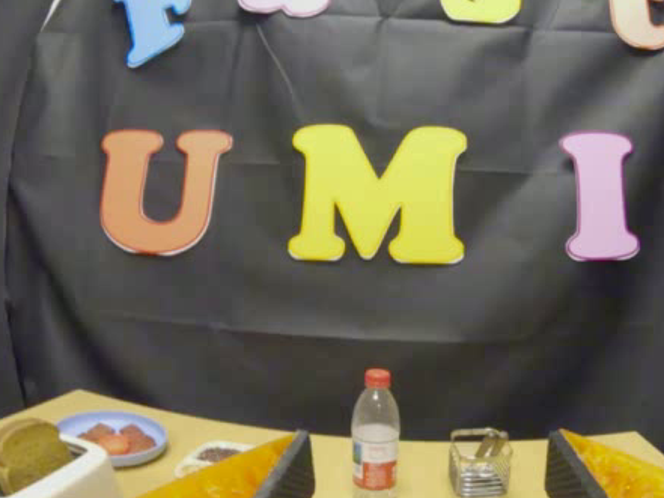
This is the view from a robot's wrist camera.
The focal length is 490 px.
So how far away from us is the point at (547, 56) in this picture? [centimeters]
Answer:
I'd estimate 91.1 centimeters.
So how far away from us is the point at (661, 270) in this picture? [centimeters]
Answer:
I'd estimate 83.4 centimeters.
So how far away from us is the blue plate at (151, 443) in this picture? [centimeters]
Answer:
I'd estimate 69.9 centimeters.
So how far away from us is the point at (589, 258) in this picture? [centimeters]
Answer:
I'd estimate 87.5 centimeters.
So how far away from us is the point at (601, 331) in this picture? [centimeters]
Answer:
I'd estimate 87.8 centimeters.
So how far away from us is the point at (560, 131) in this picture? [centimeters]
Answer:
I'd estimate 90.1 centimeters.
